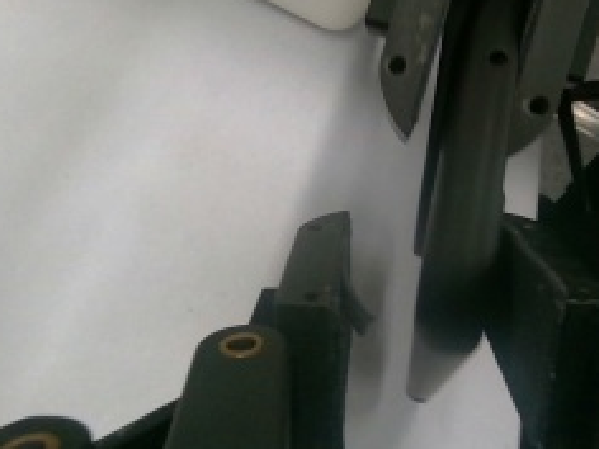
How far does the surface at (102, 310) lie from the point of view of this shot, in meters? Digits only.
0.221
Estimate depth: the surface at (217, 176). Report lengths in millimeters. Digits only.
259
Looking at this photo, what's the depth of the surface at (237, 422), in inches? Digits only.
2.4
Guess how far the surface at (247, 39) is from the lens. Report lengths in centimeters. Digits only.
29.5
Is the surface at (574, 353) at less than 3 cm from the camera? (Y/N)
N
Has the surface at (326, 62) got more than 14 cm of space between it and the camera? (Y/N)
Y
